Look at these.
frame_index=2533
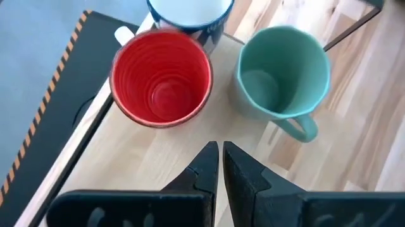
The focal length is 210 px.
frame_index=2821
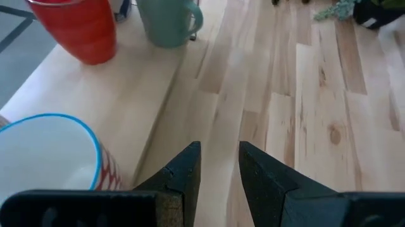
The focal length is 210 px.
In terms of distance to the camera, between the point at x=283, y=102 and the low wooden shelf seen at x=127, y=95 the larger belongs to the point at x=283, y=102.
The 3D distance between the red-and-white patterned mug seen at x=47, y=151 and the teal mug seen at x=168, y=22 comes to 22 centimetres.
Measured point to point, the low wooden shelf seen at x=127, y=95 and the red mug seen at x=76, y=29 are 10 centimetres apart.
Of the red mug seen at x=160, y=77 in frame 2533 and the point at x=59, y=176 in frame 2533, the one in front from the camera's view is the red mug seen at x=160, y=77 in frame 2533.
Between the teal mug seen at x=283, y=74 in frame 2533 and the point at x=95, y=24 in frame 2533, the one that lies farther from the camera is the point at x=95, y=24 in frame 2533.
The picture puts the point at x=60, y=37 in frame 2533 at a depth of 117 centimetres.
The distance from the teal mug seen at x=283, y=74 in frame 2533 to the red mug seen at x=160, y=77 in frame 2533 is 15 centimetres.
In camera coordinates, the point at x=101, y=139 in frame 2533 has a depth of 27 centimetres.
